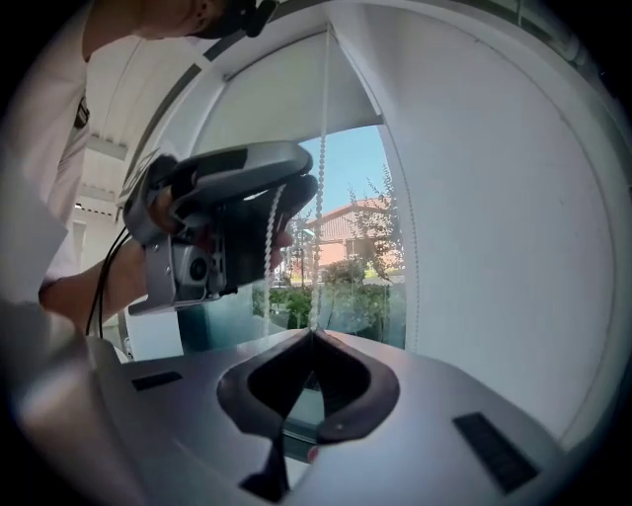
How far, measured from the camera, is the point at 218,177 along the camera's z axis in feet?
0.266

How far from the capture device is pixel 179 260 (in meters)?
0.093

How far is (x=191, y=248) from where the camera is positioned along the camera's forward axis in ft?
0.319

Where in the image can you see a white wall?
[494, 199]

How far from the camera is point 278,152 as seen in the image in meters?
0.089

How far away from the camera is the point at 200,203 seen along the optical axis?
0.094 m

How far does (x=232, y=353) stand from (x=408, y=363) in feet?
0.233

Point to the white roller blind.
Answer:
[287, 100]

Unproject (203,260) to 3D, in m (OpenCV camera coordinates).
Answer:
(-0.091, 0.005, 0.104)

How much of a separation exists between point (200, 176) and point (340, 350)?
131mm

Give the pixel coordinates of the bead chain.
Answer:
(319, 208)

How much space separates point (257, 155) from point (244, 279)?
10.4cm

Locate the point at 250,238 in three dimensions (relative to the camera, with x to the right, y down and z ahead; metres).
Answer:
(-0.059, -0.014, 0.126)

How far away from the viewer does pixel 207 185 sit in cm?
8.2

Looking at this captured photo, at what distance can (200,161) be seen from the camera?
0.077 metres

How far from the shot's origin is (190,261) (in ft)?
0.318
